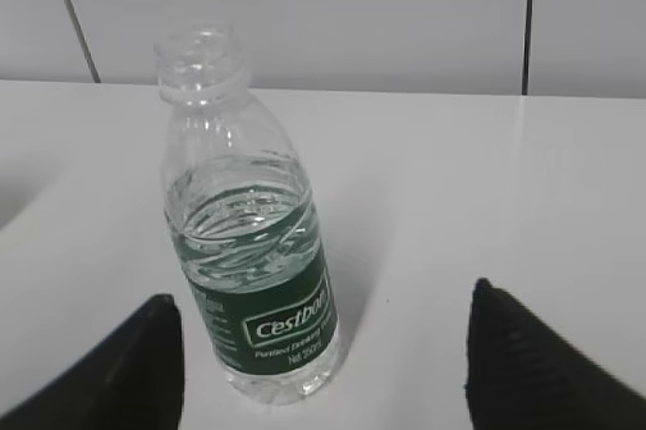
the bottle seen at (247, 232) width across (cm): 5.9
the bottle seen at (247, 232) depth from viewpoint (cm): 23.8
